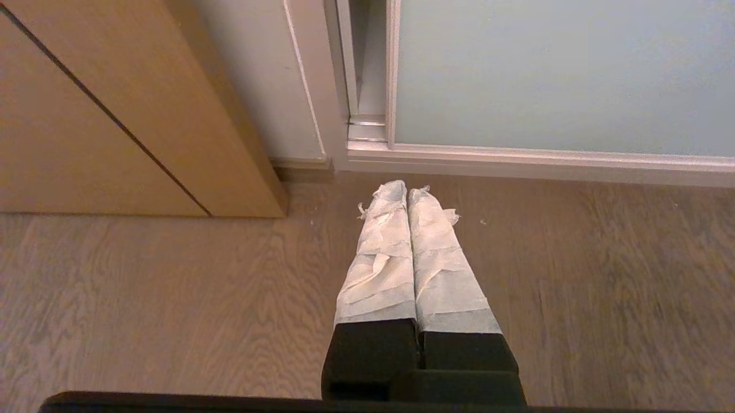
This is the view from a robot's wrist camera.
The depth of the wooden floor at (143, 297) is 74.4 centimetres.
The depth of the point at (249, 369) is 68.1 centimetres.
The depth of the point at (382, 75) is 86.9 centimetres.
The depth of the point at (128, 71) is 42.0 centimetres.
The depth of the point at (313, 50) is 54.1 centimetres.
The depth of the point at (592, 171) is 79.9 centimetres.
